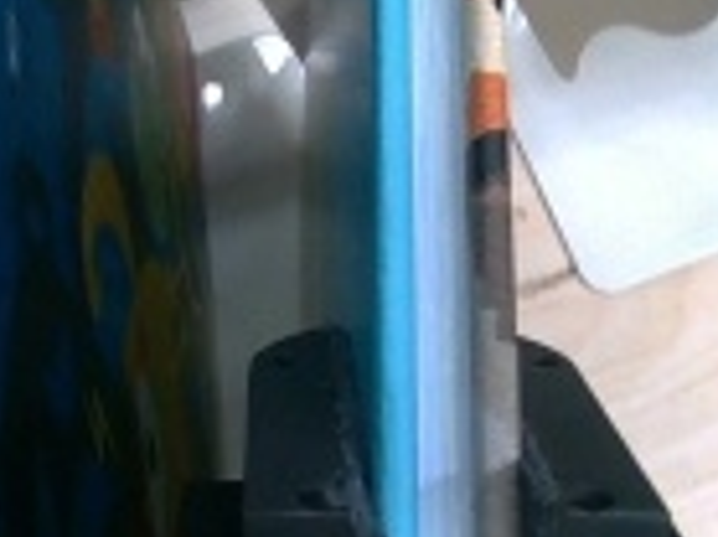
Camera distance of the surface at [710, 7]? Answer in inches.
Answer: around 10.6 in
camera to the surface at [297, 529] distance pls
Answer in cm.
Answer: around 7.6 cm
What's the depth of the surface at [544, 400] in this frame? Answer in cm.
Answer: around 9.3 cm
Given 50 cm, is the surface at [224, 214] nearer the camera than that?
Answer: yes
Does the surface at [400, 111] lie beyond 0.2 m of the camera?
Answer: no
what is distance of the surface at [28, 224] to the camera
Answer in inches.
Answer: around 5.6 in
